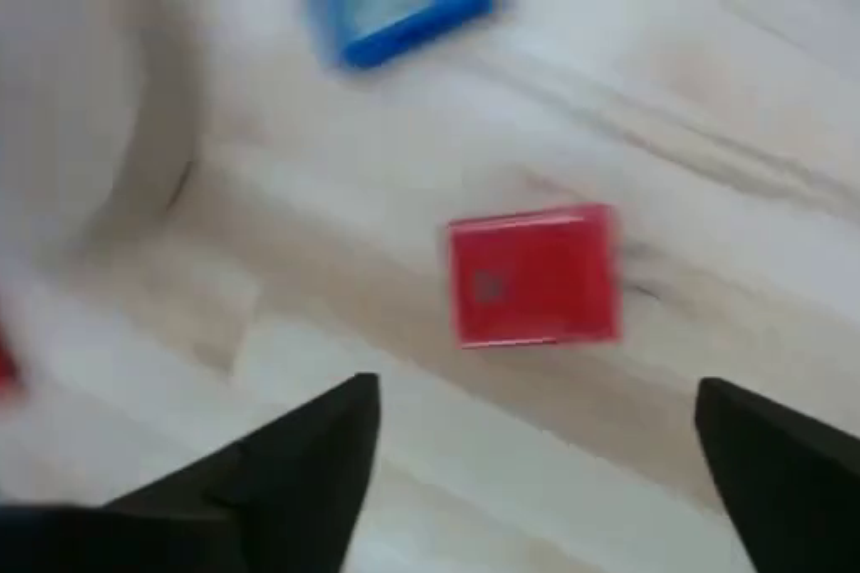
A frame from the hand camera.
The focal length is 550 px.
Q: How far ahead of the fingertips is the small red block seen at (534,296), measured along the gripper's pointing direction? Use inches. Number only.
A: 2.7
